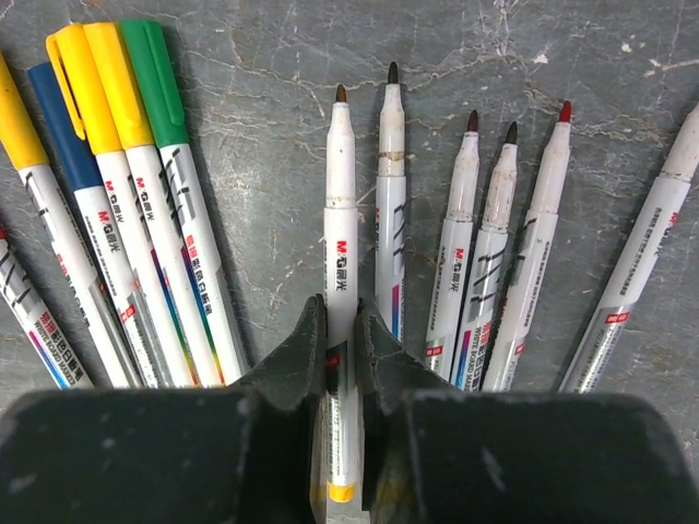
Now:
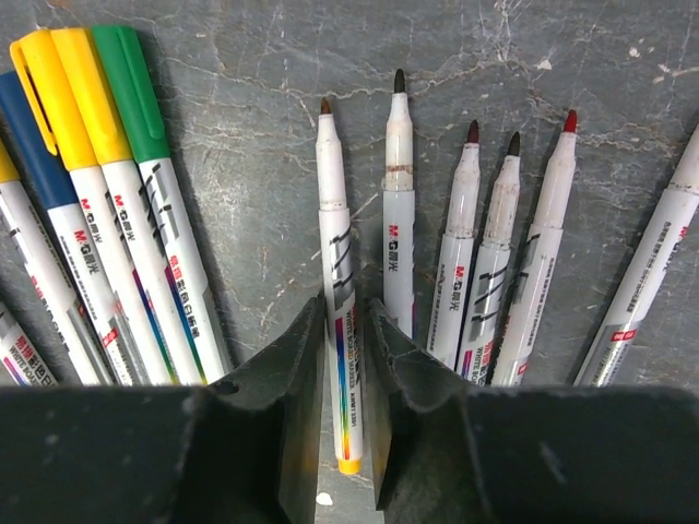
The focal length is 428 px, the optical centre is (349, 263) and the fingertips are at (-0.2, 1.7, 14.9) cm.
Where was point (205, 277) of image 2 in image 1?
[218, 257]
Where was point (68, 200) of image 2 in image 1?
[93, 182]
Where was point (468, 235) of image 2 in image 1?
[467, 218]
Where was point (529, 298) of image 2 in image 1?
[525, 280]
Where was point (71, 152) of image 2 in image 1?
[98, 137]
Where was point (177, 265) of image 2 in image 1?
[193, 245]
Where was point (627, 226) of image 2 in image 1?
[621, 213]
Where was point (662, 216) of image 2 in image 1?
[653, 203]
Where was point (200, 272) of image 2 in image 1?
[214, 252]
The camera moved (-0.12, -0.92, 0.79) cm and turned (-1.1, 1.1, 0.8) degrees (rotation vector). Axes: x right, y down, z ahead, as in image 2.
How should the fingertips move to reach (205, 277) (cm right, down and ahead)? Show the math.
Match in image 1: (218, 257)
Lens distortion: small
With the camera's turn undone = (218, 257) rotated by (1.1, -1.1, -0.8) degrees = (209, 251)
Shift in y = 251 - 277 = -26 px
Pixels from centre = 251 - 263 = -12 px
Depth = (focal length * move down - pixels from centre * move ahead) / shift = (428 * (-0.92) - (-12) * 0.79) / (-26) = (-393.76 - (-9.48)) / (-26) = -384.28 / (-26) = 14.8 cm
Right of the camera = (x - centre x) * depth / focal length = (205 - 349) * 14.8 / 428 = -5.0 cm
Down from the camera = (y - centre y) * depth / focal length = (277 - 263) * 14.8 / 428 = 0.5 cm
Offset = (right, down, depth) - fingertips = (-5.0, 0.5, 14.8) - (-0.2, 1.7, 14.9) = (-4.8, -1.2, -0.1) cm
Between the fingers? maybe
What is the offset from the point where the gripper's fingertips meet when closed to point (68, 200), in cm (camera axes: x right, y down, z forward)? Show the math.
Match in image 1: (93, 182)
Lens distortion: small
With the camera's turn undone = (93, 182) rotated by (1.1, -1.1, -0.8) degrees = (80, 176)
Shift in y = 176 - 200 = -24 px
Pixels from centre = 176 - 263 = -87 px
Depth = (focal length * move down - pixels from centre * move ahead) / shift = (428 * (-0.92) - (-87) * 0.79) / (-24) = (-393.76 - (-68.73)) / (-24) = -325.03 / (-24) = 13.5 cm
Right of the camera = (x - centre x) * depth / focal length = (68 - 349) * 13.5 / 428 = -8.9 cm
Down from the camera = (y - centre y) * depth / focal length = (200 - 263) * 13.5 / 428 = -2.0 cm
Offset = (right, down, depth) - fingertips = (-8.9, -2.0, 13.5) - (-0.2, 1.7, 14.9) = (-8.7, -3.7, -1.4) cm
Between the fingers? no
